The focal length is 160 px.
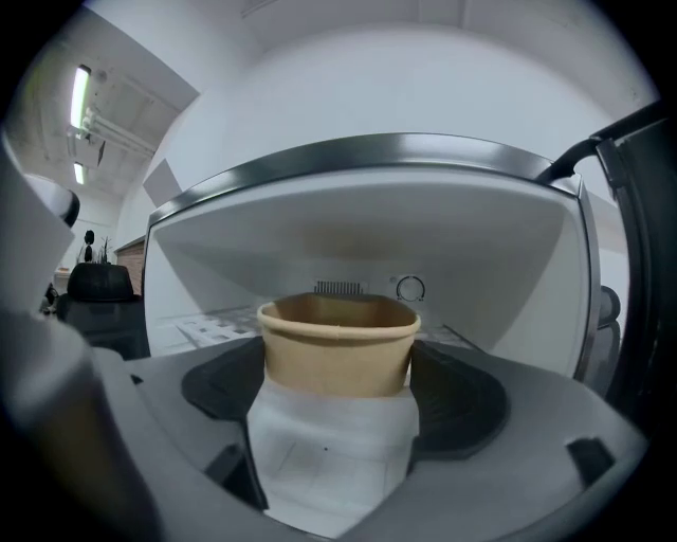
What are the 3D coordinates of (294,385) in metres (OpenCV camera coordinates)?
(-0.023, 0.062, 0.071)

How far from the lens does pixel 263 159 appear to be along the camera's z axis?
0.258ft

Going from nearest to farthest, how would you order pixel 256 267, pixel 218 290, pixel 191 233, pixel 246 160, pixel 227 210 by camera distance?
1. pixel 227 210
2. pixel 191 233
3. pixel 218 290
4. pixel 256 267
5. pixel 246 160

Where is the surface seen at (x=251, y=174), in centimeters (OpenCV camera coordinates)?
(-5.3, -5.6, 8.0)

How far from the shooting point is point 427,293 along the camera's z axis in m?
0.227

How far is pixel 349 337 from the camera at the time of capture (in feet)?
0.210

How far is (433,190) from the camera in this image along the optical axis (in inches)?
2.48

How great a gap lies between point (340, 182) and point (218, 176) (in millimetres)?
93

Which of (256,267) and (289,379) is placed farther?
(256,267)

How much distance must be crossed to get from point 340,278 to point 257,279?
170 millimetres

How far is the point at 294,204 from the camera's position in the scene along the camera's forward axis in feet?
0.284

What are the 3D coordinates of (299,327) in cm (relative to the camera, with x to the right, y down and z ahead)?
(-1.7, 2.6, 6.6)

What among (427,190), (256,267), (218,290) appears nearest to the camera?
(427,190)

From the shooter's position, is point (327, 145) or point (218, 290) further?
point (218, 290)

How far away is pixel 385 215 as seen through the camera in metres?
0.092

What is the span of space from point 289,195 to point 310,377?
93 millimetres

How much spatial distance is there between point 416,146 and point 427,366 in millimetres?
102

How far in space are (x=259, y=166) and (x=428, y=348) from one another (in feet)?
0.438

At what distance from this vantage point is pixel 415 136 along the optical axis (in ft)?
0.192

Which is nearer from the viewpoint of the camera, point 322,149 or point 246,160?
point 322,149

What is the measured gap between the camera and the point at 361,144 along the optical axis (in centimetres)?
6.5

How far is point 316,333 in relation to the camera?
0.213 ft

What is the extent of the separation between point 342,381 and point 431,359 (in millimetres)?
42
